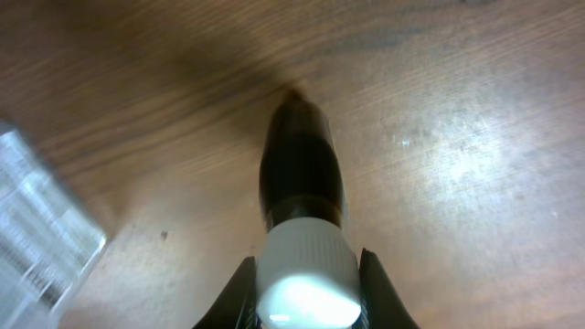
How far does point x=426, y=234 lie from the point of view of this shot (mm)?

Somewhere near 222 mm.

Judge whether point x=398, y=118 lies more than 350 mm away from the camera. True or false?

False.

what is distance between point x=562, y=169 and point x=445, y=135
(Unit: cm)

About 8.9 cm.

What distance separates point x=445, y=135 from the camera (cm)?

The camera is 18.6 cm from point x=445, y=135.

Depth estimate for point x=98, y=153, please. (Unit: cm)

19.0 cm or so.

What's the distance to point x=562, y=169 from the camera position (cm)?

About 19.7 cm from the camera.

